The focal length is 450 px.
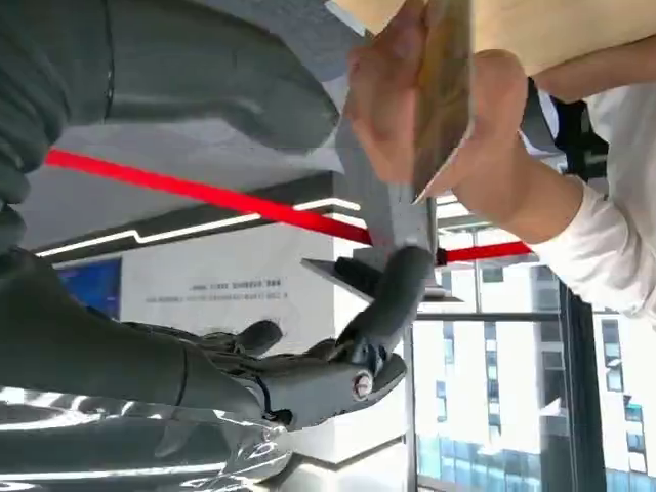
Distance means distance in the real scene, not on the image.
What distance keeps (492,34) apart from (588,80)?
15.1 cm

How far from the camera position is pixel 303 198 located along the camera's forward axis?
357.3 cm

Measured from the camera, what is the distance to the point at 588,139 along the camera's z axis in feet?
3.34

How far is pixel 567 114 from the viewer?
3.414 feet

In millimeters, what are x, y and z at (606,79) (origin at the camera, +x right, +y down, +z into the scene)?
(341, -204, 540)

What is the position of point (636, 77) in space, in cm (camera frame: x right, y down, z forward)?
(36.8, -20.2, 52.6)

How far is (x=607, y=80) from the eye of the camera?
1.775 feet

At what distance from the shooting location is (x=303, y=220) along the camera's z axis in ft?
3.83

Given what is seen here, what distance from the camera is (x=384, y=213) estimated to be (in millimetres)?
1326

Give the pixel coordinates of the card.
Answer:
[443,92]

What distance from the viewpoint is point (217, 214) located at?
394.3 centimetres

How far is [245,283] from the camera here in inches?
146.80
